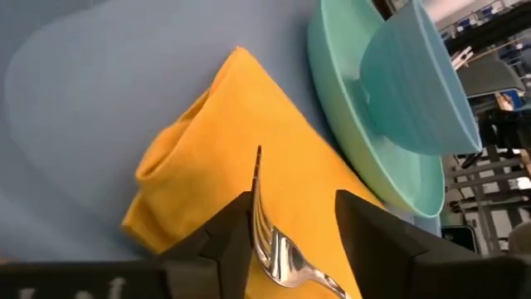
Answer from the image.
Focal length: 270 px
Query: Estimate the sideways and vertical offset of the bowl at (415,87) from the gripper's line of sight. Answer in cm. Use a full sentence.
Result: To line the gripper up with the bowl at (415,87), it should move 9.8 centimetres to the right and 3.3 centimetres up.
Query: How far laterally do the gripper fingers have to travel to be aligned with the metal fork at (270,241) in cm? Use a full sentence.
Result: Laterally, the metal fork at (270,241) lies away from the gripper tips by 0.9 centimetres to the left.
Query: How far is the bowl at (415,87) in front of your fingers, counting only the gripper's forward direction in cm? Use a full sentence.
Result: The gripper's remaining advance to be level with the bowl at (415,87) is 10.5 centimetres.
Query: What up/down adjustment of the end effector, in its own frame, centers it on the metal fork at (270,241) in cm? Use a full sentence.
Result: Seen from the wrist camera, the metal fork at (270,241) sits off the gripper axis vertically, at 1.5 centimetres down.
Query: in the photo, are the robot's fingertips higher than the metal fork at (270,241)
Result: Yes.
